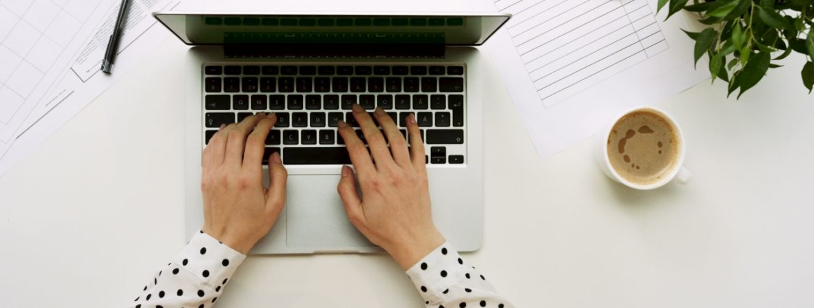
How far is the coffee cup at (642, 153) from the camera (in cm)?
63.5
